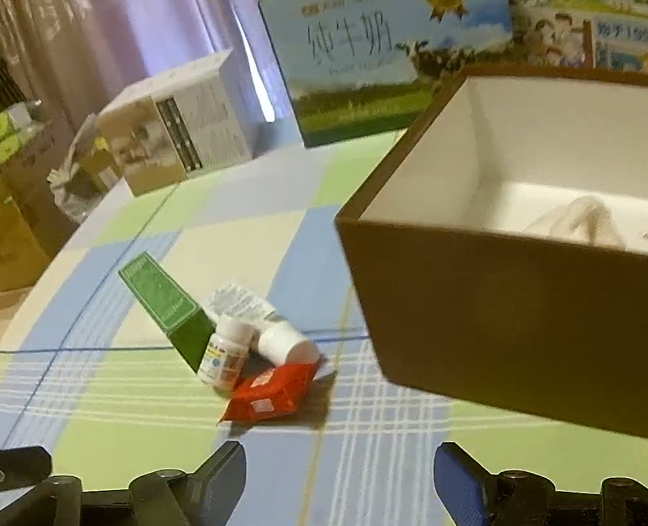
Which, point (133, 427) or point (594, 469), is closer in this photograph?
point (594, 469)

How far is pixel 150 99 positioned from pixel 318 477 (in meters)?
0.499

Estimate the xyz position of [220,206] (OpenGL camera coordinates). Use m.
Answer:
(-0.117, 0.066, -0.541)

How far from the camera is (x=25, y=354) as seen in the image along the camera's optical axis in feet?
1.418

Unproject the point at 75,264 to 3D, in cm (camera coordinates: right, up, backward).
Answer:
(-30.9, 0.7, -54.7)

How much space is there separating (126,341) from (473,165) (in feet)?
1.122

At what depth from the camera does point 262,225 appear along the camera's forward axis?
1.570 feet

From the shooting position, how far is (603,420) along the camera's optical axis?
213mm

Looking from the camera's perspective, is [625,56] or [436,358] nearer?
[436,358]

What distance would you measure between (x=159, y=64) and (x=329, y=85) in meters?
1.222

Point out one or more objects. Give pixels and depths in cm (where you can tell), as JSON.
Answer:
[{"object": "folded white leaflet", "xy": [241, 303]}, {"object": "brown box", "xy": [586, 336], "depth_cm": 18.7}]

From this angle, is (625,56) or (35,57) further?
(35,57)

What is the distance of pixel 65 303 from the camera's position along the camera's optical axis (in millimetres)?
484

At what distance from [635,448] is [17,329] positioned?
58.8 centimetres

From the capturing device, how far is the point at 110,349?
0.395 meters

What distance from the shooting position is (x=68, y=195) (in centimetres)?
110.7

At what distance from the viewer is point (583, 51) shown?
0.481 m

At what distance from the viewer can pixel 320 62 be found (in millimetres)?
527
